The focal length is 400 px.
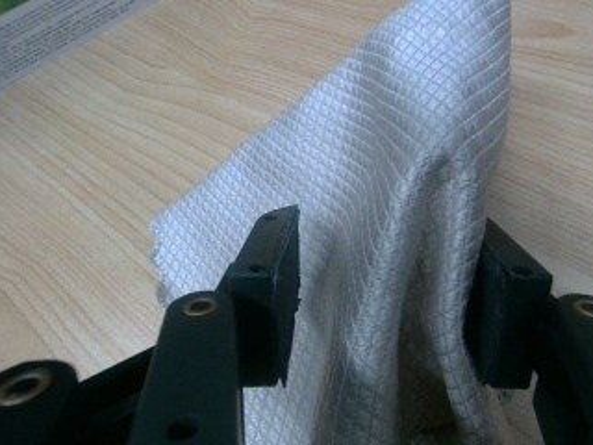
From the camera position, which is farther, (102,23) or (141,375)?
(102,23)

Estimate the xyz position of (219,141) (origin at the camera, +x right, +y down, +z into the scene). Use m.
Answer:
(-0.032, -0.034, 0.175)

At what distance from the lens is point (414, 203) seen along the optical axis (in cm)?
7.9

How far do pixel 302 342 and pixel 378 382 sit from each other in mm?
28

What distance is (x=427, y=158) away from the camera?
0.077m

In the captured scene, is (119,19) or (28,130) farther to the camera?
(119,19)

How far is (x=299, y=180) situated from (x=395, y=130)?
1.43 inches

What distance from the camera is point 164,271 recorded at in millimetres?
142

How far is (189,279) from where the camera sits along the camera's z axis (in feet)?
0.434

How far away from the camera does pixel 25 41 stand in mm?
241

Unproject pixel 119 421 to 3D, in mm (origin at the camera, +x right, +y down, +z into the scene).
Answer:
(-25, 28, 59)

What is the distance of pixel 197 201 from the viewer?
0.463 feet

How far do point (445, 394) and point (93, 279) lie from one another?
13.3 centimetres

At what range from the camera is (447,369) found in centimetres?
7.6

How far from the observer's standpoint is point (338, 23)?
0.190m

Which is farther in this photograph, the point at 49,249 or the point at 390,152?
the point at 49,249

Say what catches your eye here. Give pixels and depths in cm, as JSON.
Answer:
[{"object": "cloth", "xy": [384, 158], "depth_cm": 8.8}]

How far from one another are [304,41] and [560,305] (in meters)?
0.167
